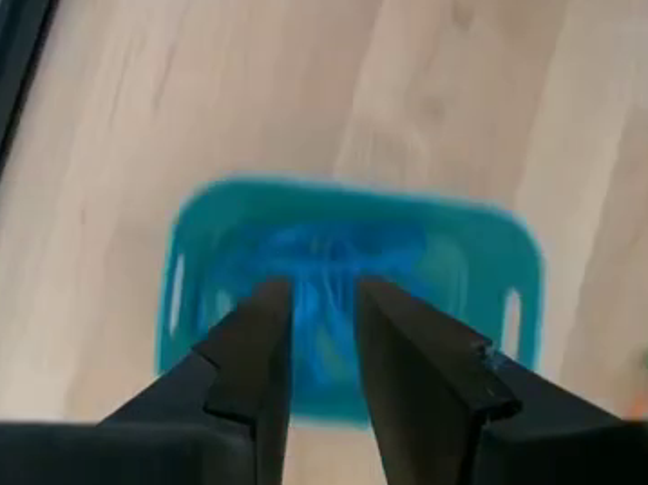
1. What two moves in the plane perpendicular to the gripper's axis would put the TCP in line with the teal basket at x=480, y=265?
right: 9.1cm / down: 6.8cm
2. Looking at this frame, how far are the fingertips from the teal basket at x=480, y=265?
19.8cm
